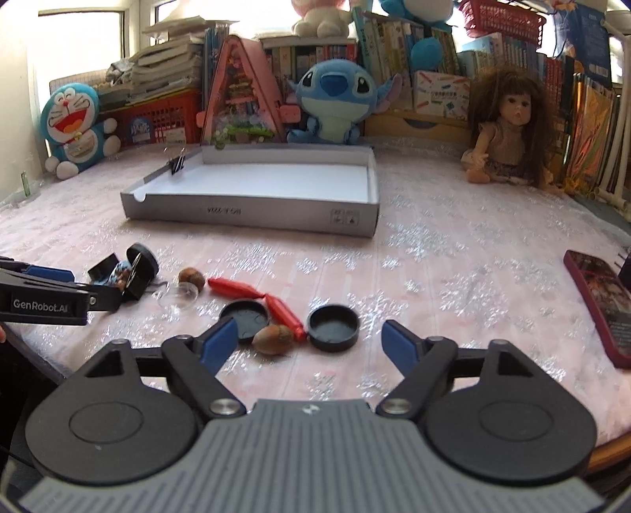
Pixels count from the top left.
Relative to the camera, the spot at pixel (140, 183) sits at a depth of 13 inches.
Looking through the camera, the spot at pixel (147, 234) is about 11 inches away.
Measured point to point, the spot at pixel (375, 11) and the spot at pixel (122, 288) are 29 inches apart.
The distance separating the spot at pixel (508, 165) and the spot at pixel (214, 307) is roughly 21 inches.
Looking through the camera, the spot at pixel (508, 165) is about 18 inches away.
